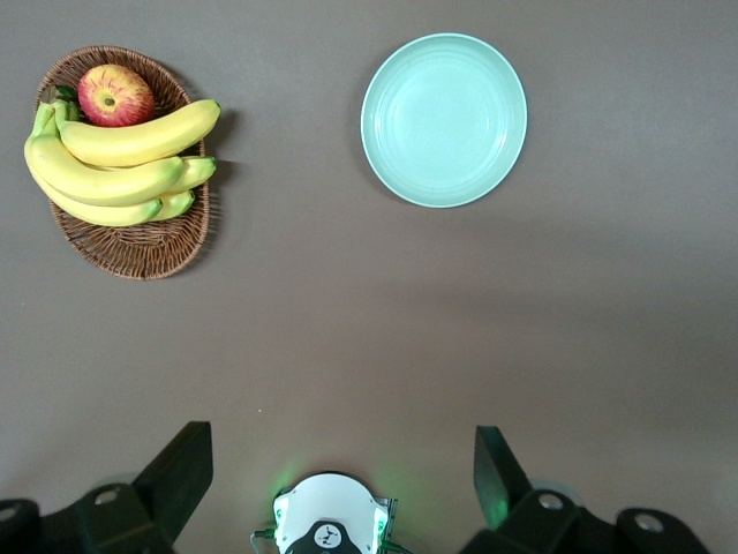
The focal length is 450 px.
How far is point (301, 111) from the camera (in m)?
0.555
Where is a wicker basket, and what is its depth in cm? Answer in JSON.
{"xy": [138, 242], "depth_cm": 59.9}
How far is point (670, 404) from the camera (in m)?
0.672
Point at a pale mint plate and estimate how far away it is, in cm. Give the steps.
Location: (444, 119)
Endpoints: (443, 34), (443, 208)
Span in pixels = 208 − 34 = 174 px
Physical span ≈ 20.0 cm
Depth = focal length × physical span ÷ span in pixels = 450 × 20.0 ÷ 174 = 51.7 cm
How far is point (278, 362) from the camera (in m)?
0.662
